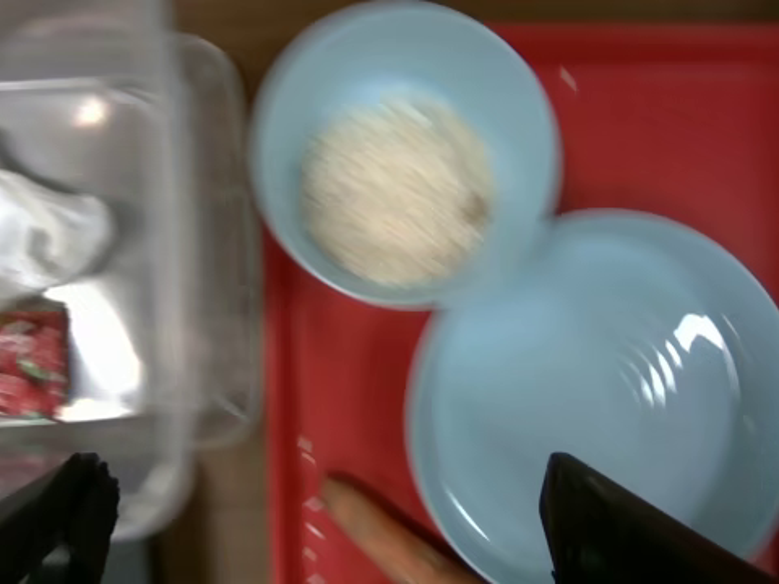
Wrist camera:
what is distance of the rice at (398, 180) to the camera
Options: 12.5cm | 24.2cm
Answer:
24.2cm
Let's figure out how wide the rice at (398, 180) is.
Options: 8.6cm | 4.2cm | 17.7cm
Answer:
8.6cm
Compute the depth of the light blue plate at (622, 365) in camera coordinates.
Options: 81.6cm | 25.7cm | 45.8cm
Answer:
25.7cm
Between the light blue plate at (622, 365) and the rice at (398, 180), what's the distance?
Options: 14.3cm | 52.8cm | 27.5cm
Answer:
14.3cm
